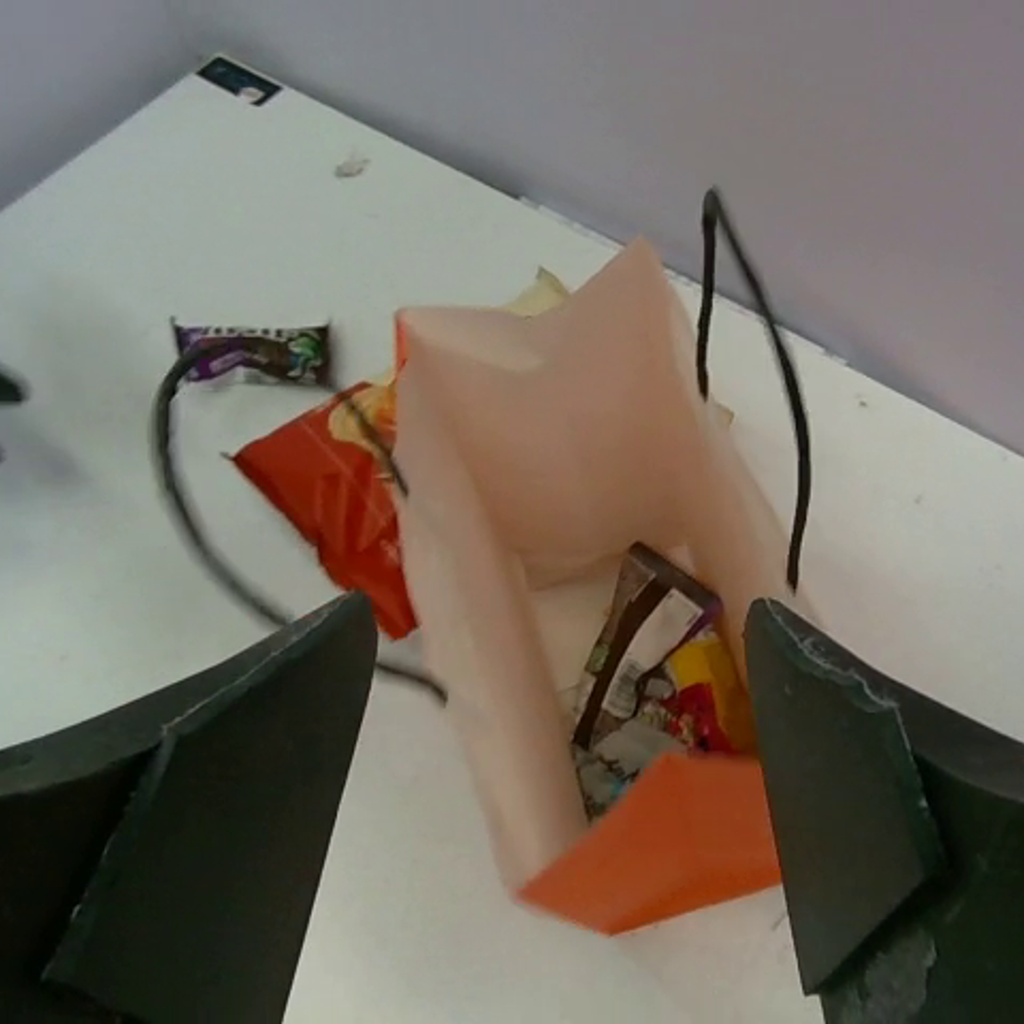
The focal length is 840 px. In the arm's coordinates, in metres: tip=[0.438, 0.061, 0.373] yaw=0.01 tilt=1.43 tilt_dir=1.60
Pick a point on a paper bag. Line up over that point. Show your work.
Paper bag: pixel (562, 442)
Spot straight below the gripper: (643, 888)
Gap right in the image ~ -0.025 m
Gap up in the image ~ 0.162 m
Image right, in the arm's axes = (cos(yaw), sin(yaw)) = (cos(0.01), sin(0.01)) = (1.000, 0.010)
Image up, in the arm's axes = (-sin(yaw), cos(yaw)) = (-0.010, 1.000)
Move = gap right * image right + gap up * image up = -0.025 * (1.000, 0.010) + 0.162 * (-0.010, 1.000) = (-0.027, 0.162) m
Goal = tip + move = (0.438, 0.061) + (-0.027, 0.162) = (0.411, 0.223) m
Length of the move = sqrt((-0.027)**2 + 0.162**2) = 0.164 m
Lined up to begin with (within 0.02 m)? 0.164 >= 0.02, so no
